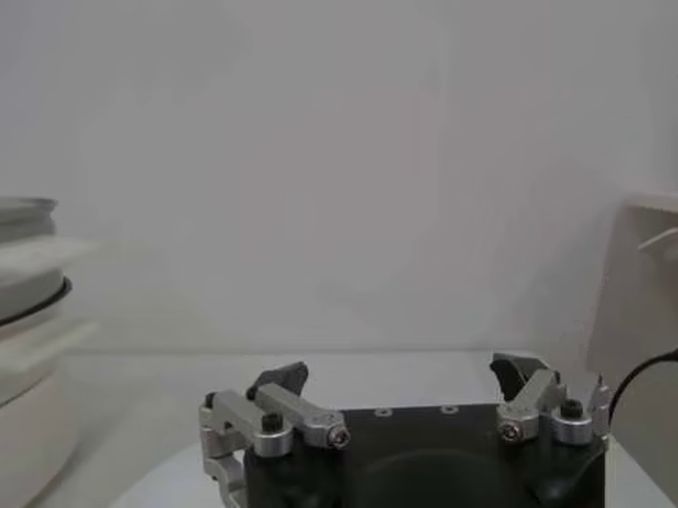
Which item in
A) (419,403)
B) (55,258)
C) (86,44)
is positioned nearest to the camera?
(55,258)

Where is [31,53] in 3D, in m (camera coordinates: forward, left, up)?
(0.561, 0.355, 0.232)

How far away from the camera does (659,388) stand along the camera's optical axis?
560mm

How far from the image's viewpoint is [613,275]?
0.604 metres

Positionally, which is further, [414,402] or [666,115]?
[666,115]

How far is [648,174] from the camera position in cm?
57.6

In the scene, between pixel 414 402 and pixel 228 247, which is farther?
pixel 228 247

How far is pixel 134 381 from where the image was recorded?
1.827 ft

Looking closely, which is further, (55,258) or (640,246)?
(640,246)

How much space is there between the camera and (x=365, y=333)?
622mm

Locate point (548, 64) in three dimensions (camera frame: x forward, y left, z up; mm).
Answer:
(548, -260, 236)

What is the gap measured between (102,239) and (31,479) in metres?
0.322

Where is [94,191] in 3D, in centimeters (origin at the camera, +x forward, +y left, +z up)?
(59.1, 30.0, 7.7)

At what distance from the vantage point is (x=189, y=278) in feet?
2.003

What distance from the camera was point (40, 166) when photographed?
58.7 cm

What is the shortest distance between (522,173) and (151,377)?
526 millimetres

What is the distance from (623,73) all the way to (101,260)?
705mm

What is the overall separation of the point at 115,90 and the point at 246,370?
0.369m

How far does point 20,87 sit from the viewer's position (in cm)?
57.0

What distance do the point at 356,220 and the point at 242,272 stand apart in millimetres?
164

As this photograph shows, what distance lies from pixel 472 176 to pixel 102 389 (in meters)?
0.511

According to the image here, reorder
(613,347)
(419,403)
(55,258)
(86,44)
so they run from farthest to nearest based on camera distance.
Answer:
(613,347) → (86,44) → (419,403) → (55,258)

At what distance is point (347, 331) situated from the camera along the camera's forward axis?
622mm
